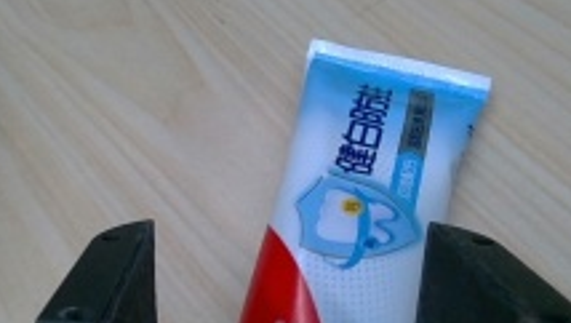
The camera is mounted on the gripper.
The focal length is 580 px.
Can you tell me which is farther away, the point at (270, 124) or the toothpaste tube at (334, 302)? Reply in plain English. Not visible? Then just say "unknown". I think the point at (270, 124).
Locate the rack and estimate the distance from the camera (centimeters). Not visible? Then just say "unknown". unknown
